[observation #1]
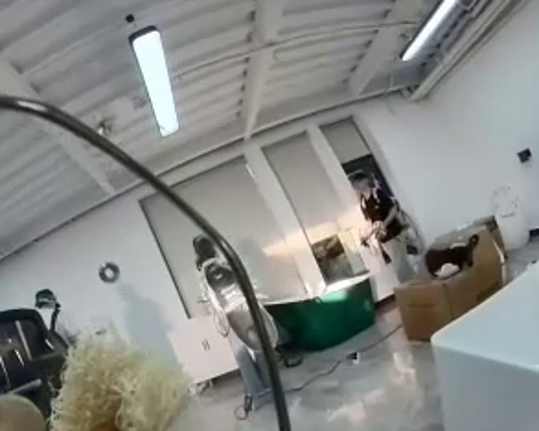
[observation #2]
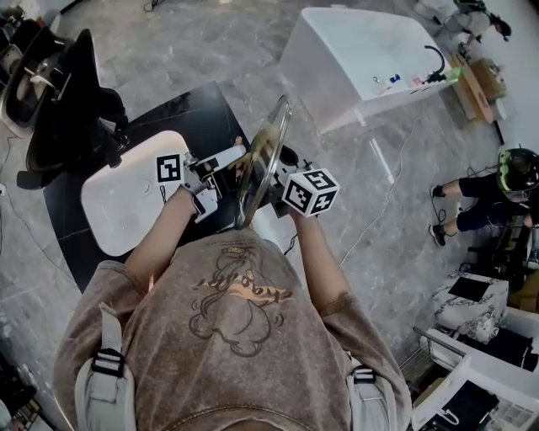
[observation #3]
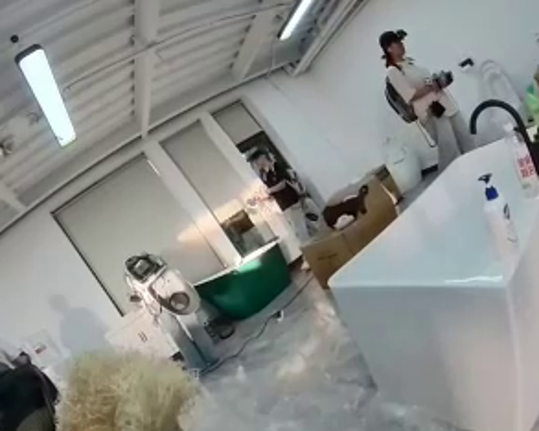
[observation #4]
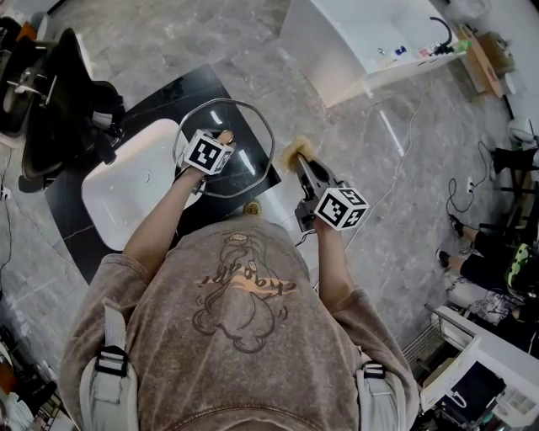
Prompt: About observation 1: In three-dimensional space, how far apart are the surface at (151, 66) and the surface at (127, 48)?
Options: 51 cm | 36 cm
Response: 36 cm

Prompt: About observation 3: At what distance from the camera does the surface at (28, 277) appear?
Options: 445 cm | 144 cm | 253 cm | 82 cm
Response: 253 cm

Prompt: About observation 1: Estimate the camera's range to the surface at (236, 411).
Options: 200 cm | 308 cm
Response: 200 cm

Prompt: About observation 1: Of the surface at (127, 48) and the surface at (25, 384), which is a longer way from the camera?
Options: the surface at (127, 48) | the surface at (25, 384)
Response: the surface at (127, 48)

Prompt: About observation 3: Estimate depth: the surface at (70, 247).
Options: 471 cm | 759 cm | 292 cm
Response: 292 cm

